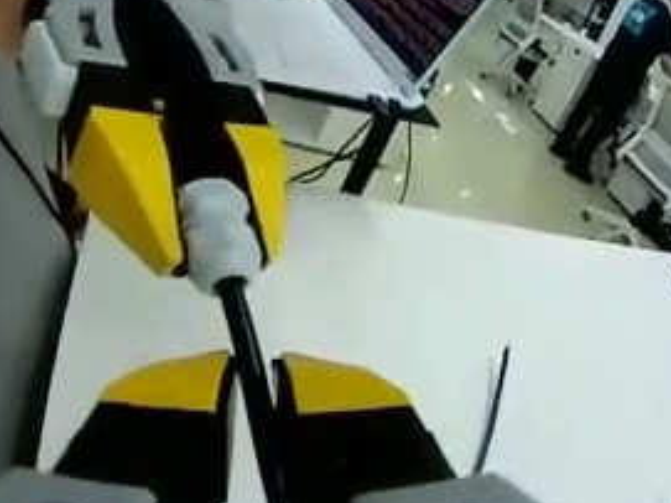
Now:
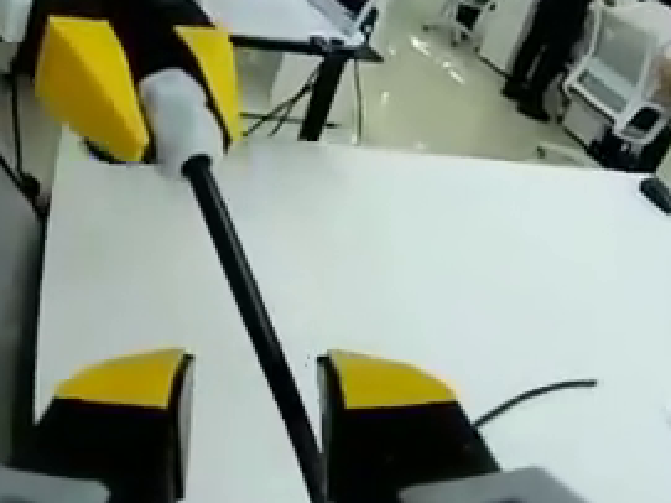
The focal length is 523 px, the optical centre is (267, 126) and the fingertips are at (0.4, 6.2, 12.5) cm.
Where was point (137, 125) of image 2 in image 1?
[171, 240]
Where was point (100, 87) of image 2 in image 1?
[136, 195]
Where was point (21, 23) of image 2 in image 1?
[62, 100]
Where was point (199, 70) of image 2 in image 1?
[244, 176]
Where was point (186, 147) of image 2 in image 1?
[221, 267]
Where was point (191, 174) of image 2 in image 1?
[223, 292]
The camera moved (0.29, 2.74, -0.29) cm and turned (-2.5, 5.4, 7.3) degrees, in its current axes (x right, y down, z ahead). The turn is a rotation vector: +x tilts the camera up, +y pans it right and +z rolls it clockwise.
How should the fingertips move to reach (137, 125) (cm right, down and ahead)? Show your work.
Same point in image 1: (171, 240)
Lens distortion: small
Without the rotation = (171, 240) rotated by (2.5, -5.4, -7.3) degrees = (134, 233)
Disparity in y = 233 - 125 = 108 px
Pixels from centre = 233 - 126 = 107 px
Depth = (focal length * move down - pixels from centre * move ahead) / disparity = (523 * 2.74 - 107 * (-0.29)) / 108 = (1433.02 - (-31.03)) / 108 = 1464.05 / 108 = 13.6 cm
Right of the camera = (x - centre x) * depth / focal length = (137 - 267) * 13.6 / 523 = -3.4 cm
Down from the camera = (y - centre y) * depth / focal length = (125 - 126) * 13.6 / 523 = 0.0 cm
Offset = (right, down, depth) - fingertips = (-3.4, 0.0, 13.6) - (0.4, 6.2, 12.5) = (-3.8, -6.2, 1.1) cm
Between the fingers? no
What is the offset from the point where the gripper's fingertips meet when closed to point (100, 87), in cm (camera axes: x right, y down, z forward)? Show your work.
Same point in image 1: (136, 195)
Lens distortion: small
Without the rotation = (136, 195) rotated by (2.5, -5.4, -7.3) degrees = (92, 193)
Disparity in y = 193 - 87 = 106 px
Pixels from centre = 193 - 126 = 67 px
Depth = (focal length * move down - pixels from centre * move ahead) / disparity = (523 * 2.74 - 67 * (-0.29)) / 106 = (1433.02 - (-19.43)) / 106 = 1452.45 / 106 = 13.7 cm
Right of the camera = (x - centre x) * depth / focal length = (100 - 267) * 13.7 / 523 = -4.4 cm
Down from the camera = (y - centre y) * depth / focal length = (87 - 126) * 13.7 / 523 = -1.0 cm
Offset = (right, down, depth) - fingertips = (-4.4, -1.0, 13.7) - (0.4, 6.2, 12.5) = (-4.8, -7.2, 1.2) cm
Between the fingers? no
